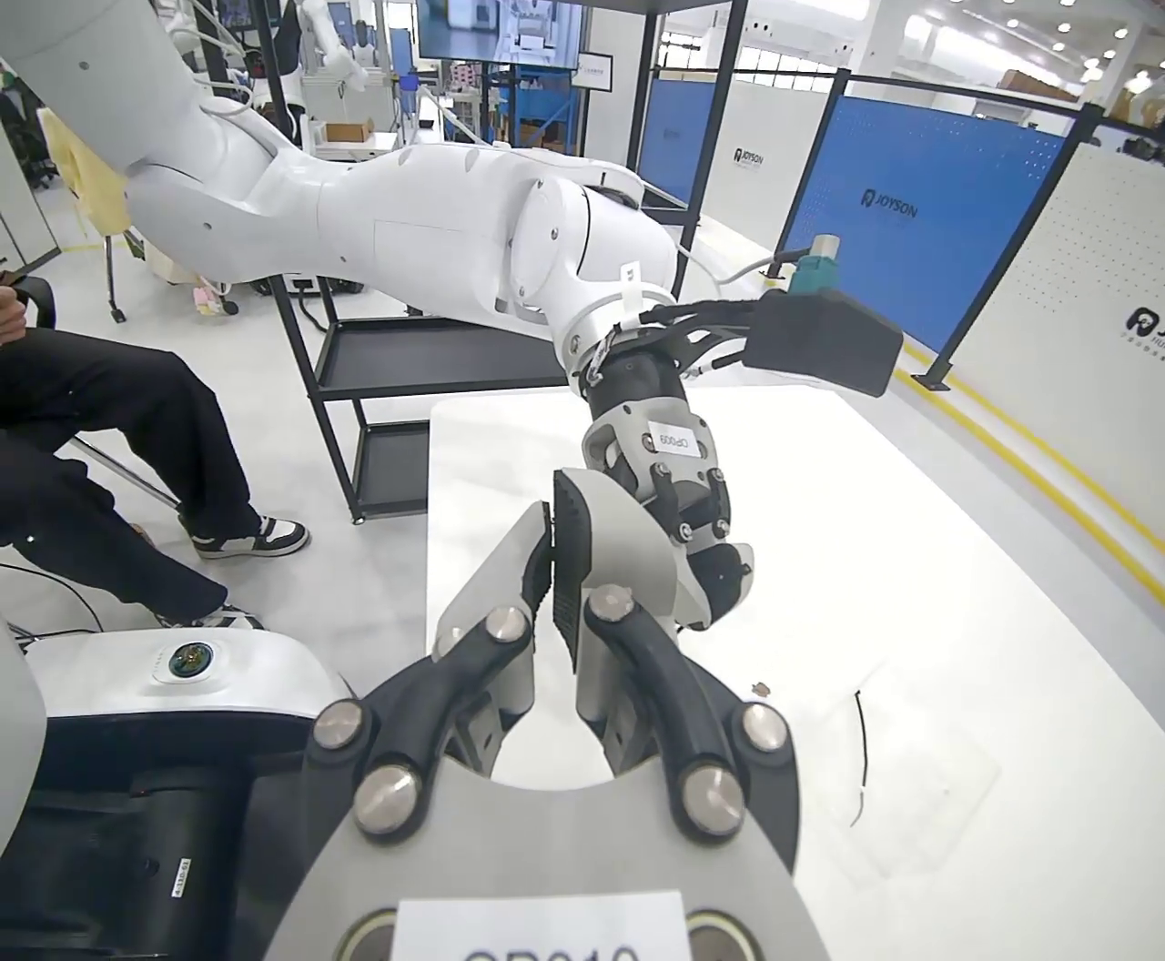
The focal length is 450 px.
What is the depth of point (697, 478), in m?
0.23
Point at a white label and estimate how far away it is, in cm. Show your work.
Location: (608, 925)
Endpoints: (396, 926), (685, 926)
Size in pixels = 685 − 396 = 289 px
True size ≈ 3.1 cm
Distance from the camera = focal length × true size ÷ size in pixels = 450 × 3.1 ÷ 289 = 4.8 cm
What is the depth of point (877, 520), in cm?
45.6
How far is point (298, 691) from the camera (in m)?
0.52
